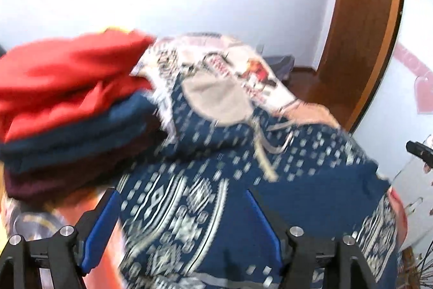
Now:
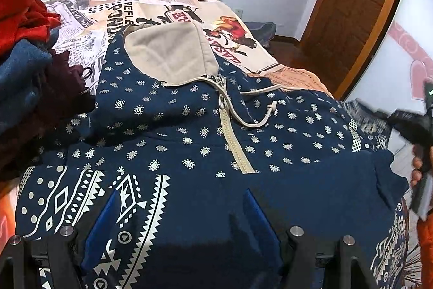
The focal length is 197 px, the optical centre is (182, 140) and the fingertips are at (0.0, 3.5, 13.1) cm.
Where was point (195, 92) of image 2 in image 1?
[239, 130]
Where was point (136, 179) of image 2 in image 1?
[209, 180]
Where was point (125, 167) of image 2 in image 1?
[199, 175]
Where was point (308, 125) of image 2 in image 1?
[313, 149]
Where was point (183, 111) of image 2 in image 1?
[233, 142]
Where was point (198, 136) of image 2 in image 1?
[242, 159]
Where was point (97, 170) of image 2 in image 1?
[182, 176]
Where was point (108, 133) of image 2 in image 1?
[185, 155]
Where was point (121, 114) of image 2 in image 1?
[196, 143]
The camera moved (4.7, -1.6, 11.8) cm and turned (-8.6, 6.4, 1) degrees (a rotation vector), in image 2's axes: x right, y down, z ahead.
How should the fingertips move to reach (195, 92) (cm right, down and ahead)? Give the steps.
Same point in image 1: (239, 130)
Lens distortion: too large to triangulate
Estimated depth ~ 21.5 cm
Right of the camera ~ 1.5 cm
Down from the camera ~ -5.4 cm
From the fingertips = (right, down, depth) - fingertips = (1.5, -5.4, 21.5) - (0.0, 3.5, 13.1) = (1.5, -8.9, 8.4) cm
Between the fingers? no
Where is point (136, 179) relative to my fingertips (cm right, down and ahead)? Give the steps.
Same point in image 1: (209, 180)
Lens distortion: small
With the camera's turn undone = (209, 180) rotated by (8.6, -6.4, -1) degrees = (187, 149)
Disparity in x = 187 - 136 = 51 px
Pixels from centre = 187 - 182 = 5 px
Depth = (focal length * move right - pixels from centre * move ahead) / disparity = (197 * 4.7 - 5 * 11.8) / 51 = (925.9 - 59) / 51 = 866.9 / 51 = 17.0 cm
Right of the camera = (x - centre x) * depth / focal length = (136 - 182) * 17.0 / 197 = -4.0 cm
Down from the camera = (y - centre y) * depth / focal length = (179 - 140) * 17.0 / 197 = 3.4 cm
From the fingertips = (right, down, depth) - fingertips = (-4.0, 3.4, 17.0) - (0.0, 3.5, 13.1) = (-4.0, -0.1, 3.9) cm
Between the fingers? no
